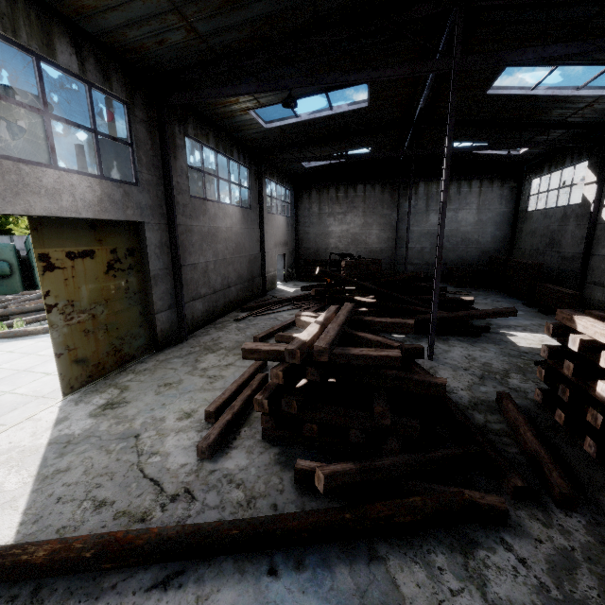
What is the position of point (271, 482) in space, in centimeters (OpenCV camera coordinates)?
(-44, 259, 435)

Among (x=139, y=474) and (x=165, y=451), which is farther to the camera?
(x=165, y=451)

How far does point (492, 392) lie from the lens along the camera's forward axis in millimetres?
6754

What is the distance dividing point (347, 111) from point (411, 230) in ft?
41.0

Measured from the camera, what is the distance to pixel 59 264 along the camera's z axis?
647cm

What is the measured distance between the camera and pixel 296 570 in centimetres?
321

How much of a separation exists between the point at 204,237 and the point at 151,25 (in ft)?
20.0

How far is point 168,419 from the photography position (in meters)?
5.89

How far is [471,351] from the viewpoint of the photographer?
916 centimetres

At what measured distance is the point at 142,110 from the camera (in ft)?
27.2

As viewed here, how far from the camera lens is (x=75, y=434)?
5.46 m

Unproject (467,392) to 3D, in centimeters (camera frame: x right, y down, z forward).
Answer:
(369, 202, 676)

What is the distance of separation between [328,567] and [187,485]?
2.21 meters

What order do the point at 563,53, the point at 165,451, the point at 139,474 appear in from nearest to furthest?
the point at 139,474 → the point at 165,451 → the point at 563,53

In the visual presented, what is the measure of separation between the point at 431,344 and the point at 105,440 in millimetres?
7782

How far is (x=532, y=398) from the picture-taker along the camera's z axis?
6504 mm

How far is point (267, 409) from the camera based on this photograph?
4.87 m

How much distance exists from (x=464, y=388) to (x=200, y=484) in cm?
582

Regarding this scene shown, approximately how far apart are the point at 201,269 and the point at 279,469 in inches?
338

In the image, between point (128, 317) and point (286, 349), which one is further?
point (128, 317)

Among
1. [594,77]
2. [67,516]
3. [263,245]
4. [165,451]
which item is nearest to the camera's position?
[67,516]

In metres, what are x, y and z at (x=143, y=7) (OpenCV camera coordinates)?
(-3.27, -6.06, 6.20)

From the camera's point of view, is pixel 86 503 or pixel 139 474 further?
pixel 139 474
